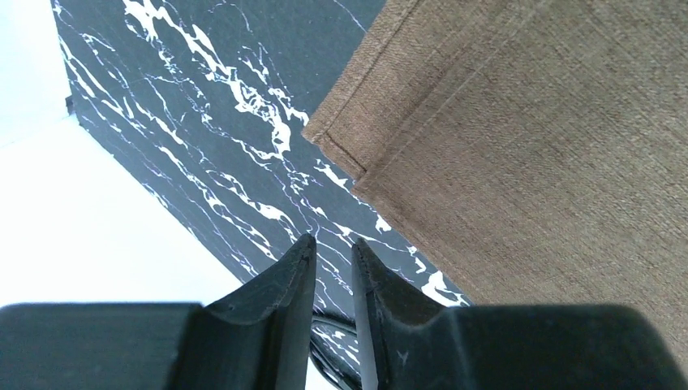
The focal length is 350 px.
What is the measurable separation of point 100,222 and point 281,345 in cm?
39.9

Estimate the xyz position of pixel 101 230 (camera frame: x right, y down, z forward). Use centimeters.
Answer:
(-25.7, 3.5, 37.8)

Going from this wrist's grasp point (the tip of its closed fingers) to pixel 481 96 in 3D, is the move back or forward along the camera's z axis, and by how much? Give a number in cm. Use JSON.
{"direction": "back", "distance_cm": 2.3}

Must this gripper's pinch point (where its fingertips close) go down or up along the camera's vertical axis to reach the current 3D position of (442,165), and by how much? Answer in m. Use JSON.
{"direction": "up", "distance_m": 0.032}

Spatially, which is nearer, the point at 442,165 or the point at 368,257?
the point at 368,257

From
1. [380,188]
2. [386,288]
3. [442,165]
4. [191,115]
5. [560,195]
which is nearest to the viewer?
[386,288]

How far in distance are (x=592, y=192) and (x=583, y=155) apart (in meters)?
0.02

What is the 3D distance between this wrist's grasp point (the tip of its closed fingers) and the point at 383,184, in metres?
0.05

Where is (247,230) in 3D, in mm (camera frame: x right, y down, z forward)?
(-80, 28, 312)

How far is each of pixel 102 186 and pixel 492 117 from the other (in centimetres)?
42.1

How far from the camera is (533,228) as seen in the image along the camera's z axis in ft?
0.48

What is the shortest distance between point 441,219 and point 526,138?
6.0cm

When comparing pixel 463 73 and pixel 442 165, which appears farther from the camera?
pixel 442 165

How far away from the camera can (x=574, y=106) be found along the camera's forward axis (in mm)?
112

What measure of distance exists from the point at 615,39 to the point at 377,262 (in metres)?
0.09

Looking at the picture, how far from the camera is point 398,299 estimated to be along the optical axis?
0.08 metres

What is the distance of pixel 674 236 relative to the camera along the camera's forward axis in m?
0.12

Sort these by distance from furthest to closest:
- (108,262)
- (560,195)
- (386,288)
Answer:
(108,262) > (560,195) > (386,288)

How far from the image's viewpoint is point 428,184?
0.17 m

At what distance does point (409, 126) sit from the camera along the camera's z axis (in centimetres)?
15.1

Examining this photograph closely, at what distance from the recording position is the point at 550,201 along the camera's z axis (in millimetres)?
136

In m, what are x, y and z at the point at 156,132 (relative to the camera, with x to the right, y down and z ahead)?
(-0.154, -0.056, 0.296)

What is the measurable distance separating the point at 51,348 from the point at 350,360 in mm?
375

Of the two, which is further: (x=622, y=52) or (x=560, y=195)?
(x=560, y=195)

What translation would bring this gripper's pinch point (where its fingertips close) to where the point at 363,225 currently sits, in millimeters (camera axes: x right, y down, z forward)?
(18, -1, 64)

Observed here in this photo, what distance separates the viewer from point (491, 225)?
0.523ft

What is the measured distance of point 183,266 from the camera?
0.40 metres
